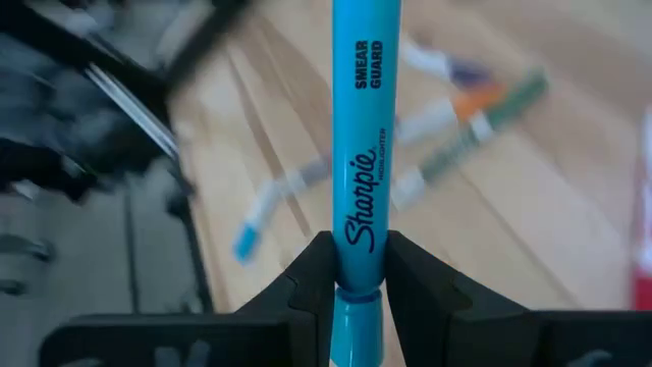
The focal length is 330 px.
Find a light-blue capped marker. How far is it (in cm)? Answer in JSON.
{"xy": [359, 153], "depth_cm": 8.9}
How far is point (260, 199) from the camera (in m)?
0.356
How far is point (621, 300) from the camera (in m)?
0.177
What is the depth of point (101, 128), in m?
0.553
